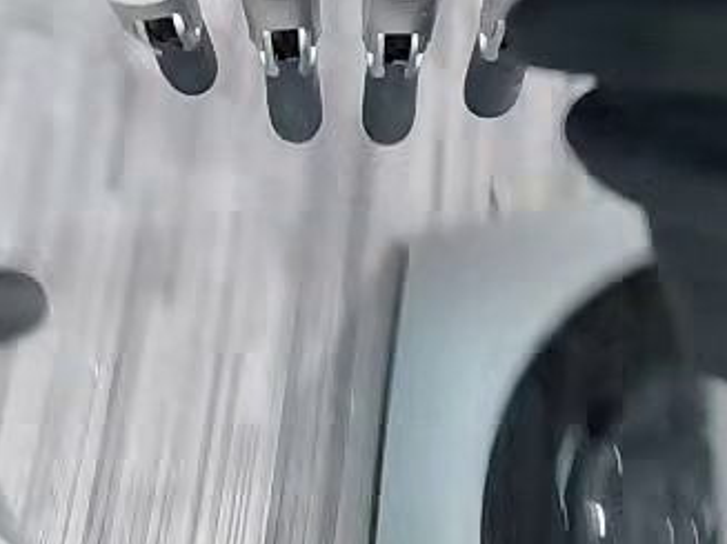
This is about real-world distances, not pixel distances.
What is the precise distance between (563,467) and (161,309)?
0.357m

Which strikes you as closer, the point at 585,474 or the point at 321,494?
the point at 585,474

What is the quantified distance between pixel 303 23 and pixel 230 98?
507 mm

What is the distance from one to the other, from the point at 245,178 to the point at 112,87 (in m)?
0.144

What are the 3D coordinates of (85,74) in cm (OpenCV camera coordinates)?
(-23.7, -17.0, 58.0)

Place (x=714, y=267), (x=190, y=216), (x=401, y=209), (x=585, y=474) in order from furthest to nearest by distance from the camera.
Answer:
(x=401, y=209) → (x=190, y=216) → (x=585, y=474) → (x=714, y=267)

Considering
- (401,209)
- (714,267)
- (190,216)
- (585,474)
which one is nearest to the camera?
(714,267)

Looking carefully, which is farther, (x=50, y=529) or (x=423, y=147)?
(x=423, y=147)

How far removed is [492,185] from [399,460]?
339mm

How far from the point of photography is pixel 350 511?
0.725 metres

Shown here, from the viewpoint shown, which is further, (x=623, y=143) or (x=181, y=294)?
(x=181, y=294)

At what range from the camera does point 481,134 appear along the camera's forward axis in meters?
0.819

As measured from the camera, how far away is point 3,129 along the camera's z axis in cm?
54.8

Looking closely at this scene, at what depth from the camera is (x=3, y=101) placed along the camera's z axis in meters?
0.548

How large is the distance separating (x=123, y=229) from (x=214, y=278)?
0.306 feet

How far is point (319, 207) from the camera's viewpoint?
0.702m

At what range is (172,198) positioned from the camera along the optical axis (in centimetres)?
62.2

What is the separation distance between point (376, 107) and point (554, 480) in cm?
42.7

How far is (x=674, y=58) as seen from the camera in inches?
2.37

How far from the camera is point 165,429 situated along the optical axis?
624 mm

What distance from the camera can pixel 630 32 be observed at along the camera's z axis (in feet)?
0.205

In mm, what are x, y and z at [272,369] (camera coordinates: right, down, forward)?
(-88, 93, 678)

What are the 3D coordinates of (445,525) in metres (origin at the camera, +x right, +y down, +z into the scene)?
(0.071, 0.218, 0.625)
